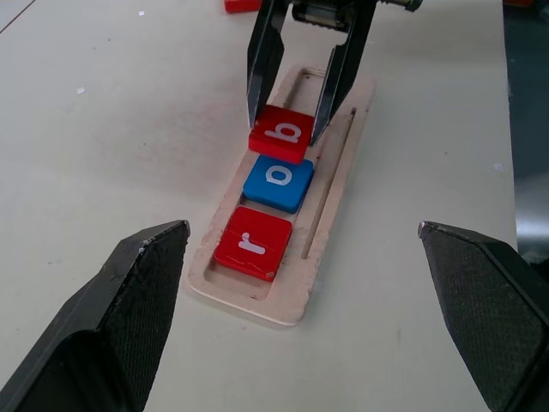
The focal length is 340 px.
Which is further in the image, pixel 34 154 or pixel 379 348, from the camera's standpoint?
pixel 34 154

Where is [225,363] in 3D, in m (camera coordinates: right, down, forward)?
(-0.021, 0.068, 0.147)

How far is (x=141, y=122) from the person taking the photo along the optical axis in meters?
0.22

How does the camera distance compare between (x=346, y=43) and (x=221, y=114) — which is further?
(x=221, y=114)

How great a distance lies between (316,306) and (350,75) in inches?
4.50

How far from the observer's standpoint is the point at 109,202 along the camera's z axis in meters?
0.19

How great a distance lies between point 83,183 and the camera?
195mm

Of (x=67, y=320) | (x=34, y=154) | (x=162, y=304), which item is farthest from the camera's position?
(x=34, y=154)

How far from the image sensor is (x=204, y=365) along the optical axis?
14.7 cm

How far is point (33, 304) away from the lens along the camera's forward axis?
16.2 centimetres

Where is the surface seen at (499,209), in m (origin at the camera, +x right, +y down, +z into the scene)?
(0.123, 0.001, 0.182)

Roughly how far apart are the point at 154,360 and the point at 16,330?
124 mm

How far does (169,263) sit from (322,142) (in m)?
0.14

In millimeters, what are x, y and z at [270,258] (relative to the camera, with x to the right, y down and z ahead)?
(-1, 24, 160)

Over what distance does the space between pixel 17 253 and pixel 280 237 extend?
0.14 meters

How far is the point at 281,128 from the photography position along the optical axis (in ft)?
0.59

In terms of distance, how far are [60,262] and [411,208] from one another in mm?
186

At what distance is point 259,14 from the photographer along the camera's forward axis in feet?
0.57

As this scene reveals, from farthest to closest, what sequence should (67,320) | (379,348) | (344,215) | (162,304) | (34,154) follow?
(34,154), (344,215), (379,348), (162,304), (67,320)

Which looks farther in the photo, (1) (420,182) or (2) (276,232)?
(1) (420,182)

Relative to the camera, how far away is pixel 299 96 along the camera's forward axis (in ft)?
0.73

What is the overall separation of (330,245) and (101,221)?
0.12 m

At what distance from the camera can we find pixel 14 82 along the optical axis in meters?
0.23
